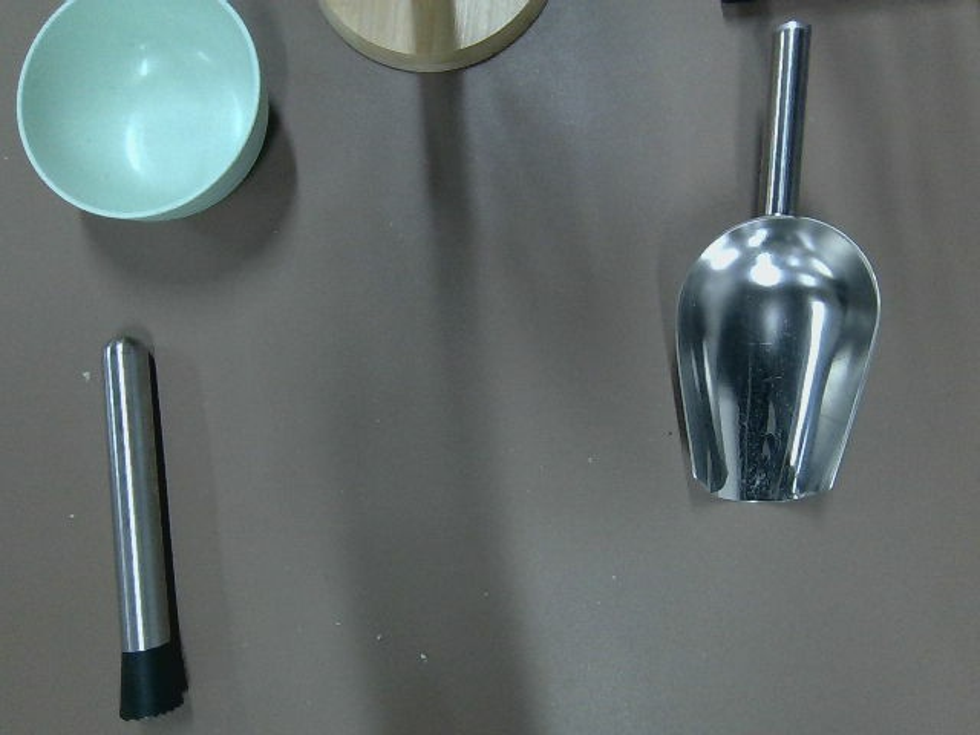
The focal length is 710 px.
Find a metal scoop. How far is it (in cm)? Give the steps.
Position in the image: (777, 374)
Edge pixels: (695, 261), (868, 261)
Span in pixels = 868 - 695 = 173 px
True span ≈ 7.9 cm
Depth = focal length * true span / span in pixels = 710 * 7.9 / 173 = 32.4 cm
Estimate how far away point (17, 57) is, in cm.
43.8
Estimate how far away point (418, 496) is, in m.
0.39
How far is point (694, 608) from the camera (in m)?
0.38
